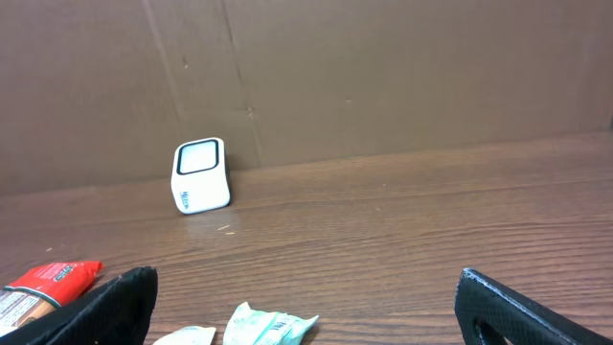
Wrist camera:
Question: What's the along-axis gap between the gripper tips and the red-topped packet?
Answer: 19.7 cm

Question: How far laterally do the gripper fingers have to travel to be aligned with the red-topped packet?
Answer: left 29.2 cm

